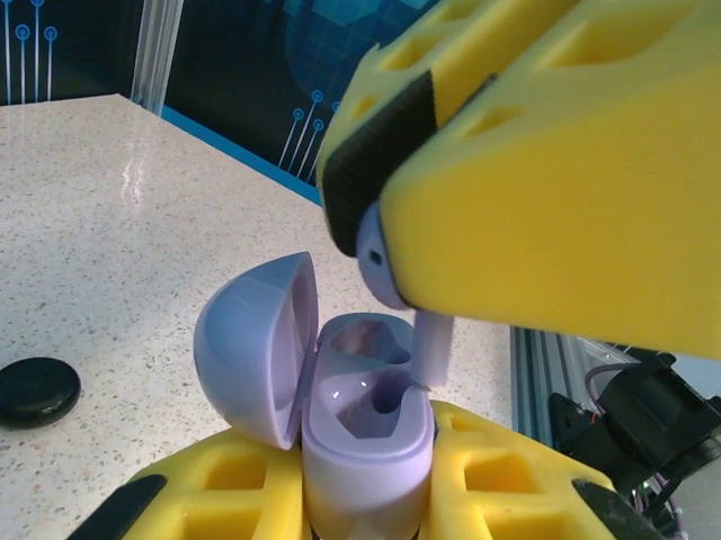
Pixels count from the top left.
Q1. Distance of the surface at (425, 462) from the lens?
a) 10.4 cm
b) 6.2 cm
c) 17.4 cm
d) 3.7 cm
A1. b

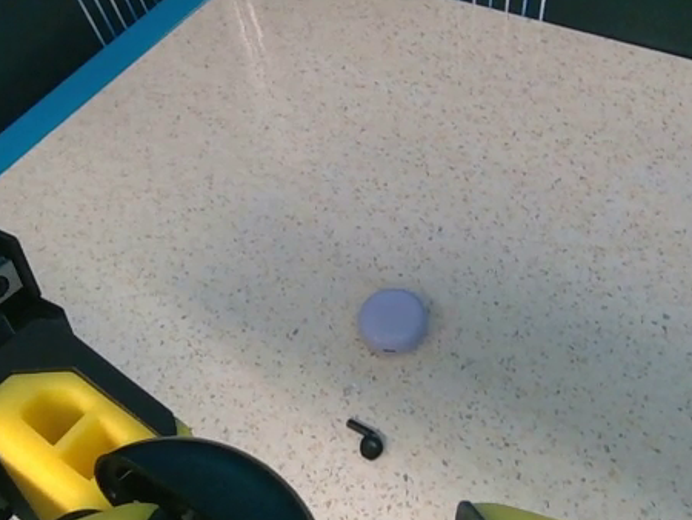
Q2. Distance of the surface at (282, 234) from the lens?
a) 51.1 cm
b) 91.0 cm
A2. a

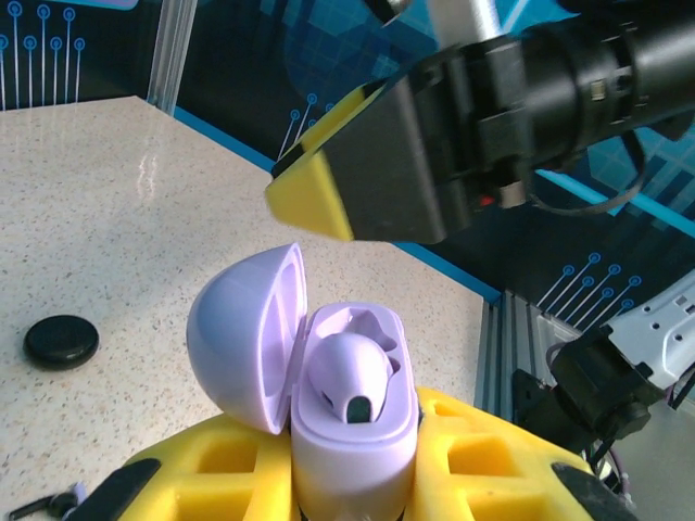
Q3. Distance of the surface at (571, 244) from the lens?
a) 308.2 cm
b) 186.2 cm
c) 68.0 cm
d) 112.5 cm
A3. c

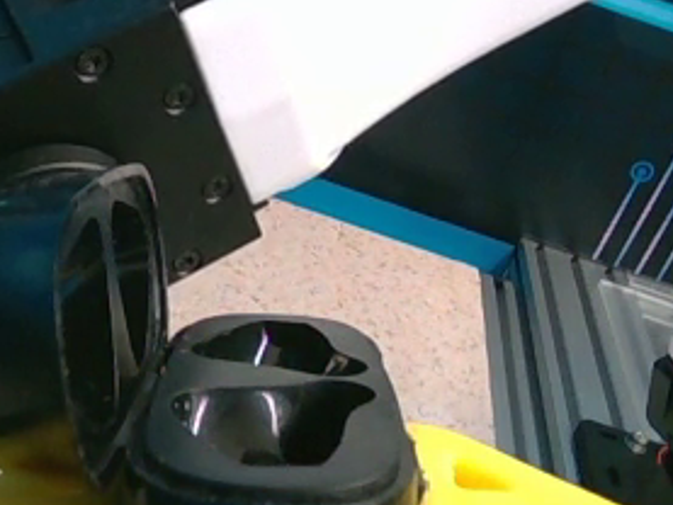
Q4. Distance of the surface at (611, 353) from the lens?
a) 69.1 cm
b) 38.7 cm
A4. a

